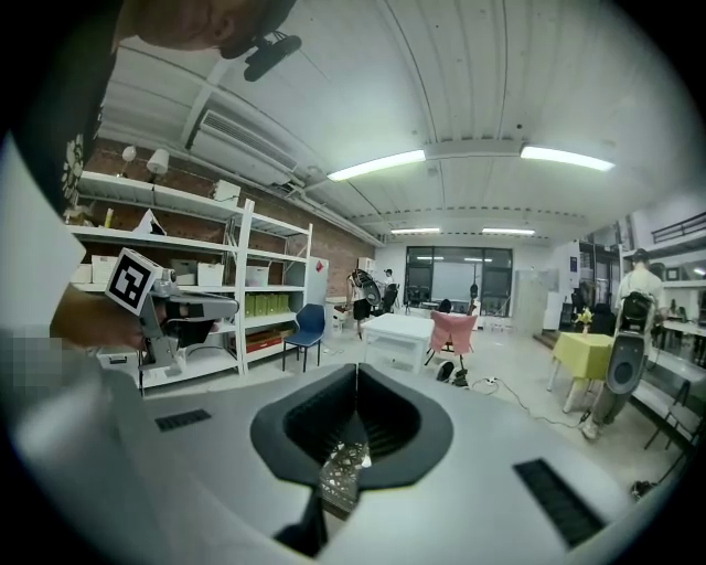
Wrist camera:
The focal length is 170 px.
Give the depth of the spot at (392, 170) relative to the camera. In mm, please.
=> 2200 millimeters
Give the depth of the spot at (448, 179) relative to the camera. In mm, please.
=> 2181 millimeters
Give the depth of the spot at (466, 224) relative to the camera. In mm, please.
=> 3728 millimeters
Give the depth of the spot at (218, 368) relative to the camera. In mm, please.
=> 1357 millimeters
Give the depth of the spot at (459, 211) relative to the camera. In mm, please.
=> 3055 millimeters
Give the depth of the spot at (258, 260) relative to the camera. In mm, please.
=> 2378 millimeters
